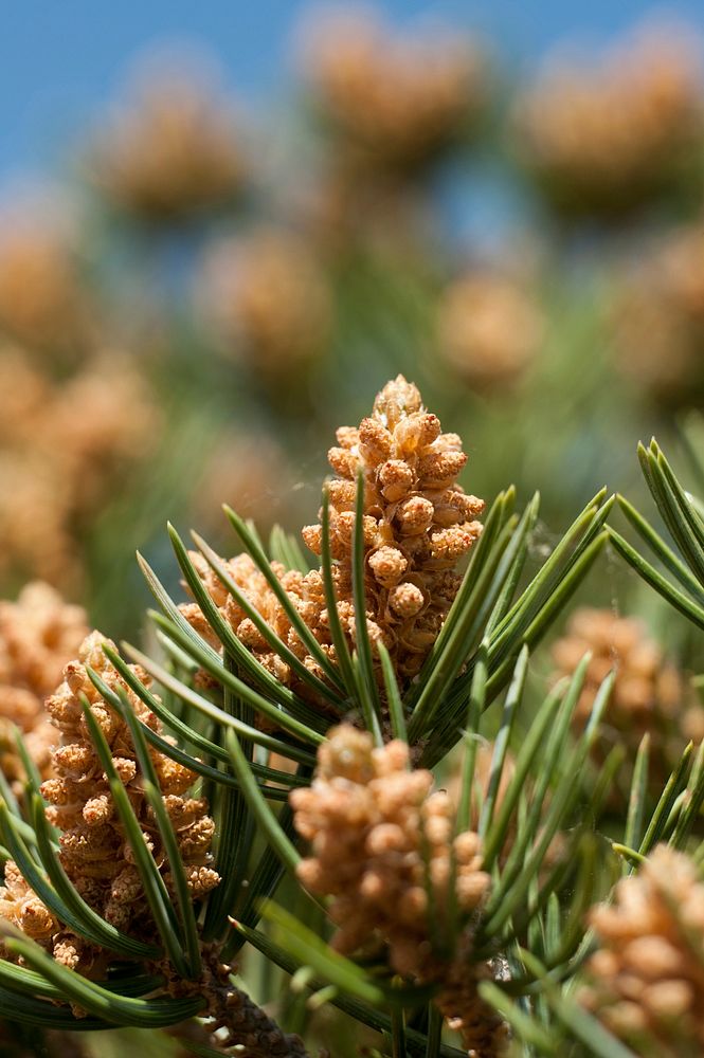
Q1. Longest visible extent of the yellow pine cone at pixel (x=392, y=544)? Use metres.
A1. 0.042 metres

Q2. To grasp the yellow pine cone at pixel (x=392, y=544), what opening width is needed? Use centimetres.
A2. 2.3 centimetres

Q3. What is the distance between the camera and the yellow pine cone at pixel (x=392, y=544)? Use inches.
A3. 9.6 inches

